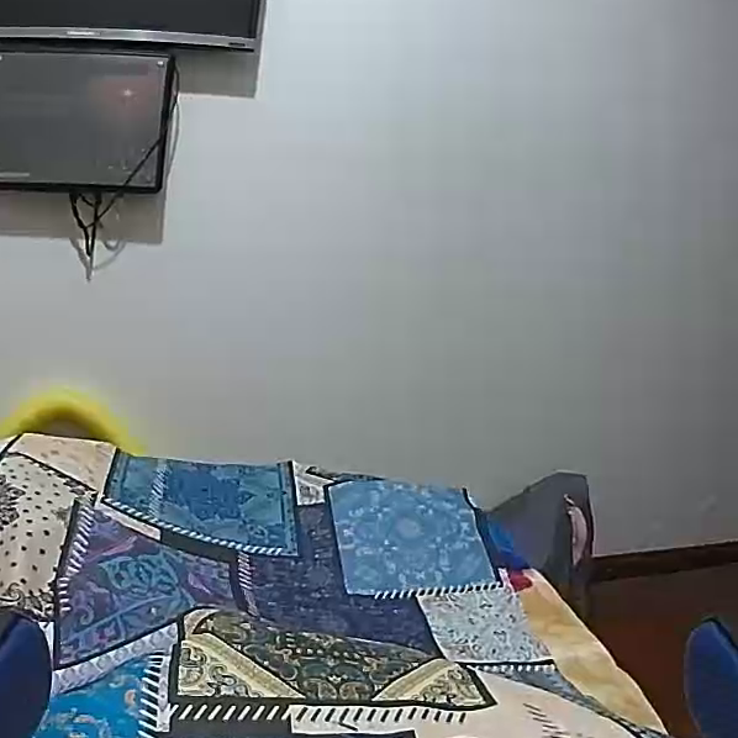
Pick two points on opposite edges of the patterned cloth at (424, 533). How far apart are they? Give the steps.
Physical size ~ 18.8 cm
Endpoints: (336, 540), (479, 529)
Size in the image = sqrt((479 - 336)**2 + (540 - 529)**2) = 143 px
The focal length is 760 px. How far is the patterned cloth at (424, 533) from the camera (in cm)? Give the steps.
Depth = focal length * physical size / size in the image = 760 * 18.8 / 143 = 99.9 cm
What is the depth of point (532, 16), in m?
1.625
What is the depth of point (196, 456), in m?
1.670
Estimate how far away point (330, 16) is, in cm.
150.4
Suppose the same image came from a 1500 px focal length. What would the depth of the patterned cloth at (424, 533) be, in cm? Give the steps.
Depth = focal length * physical size / size in the image = 1500 * 18.8 / 143 = 197.2 cm
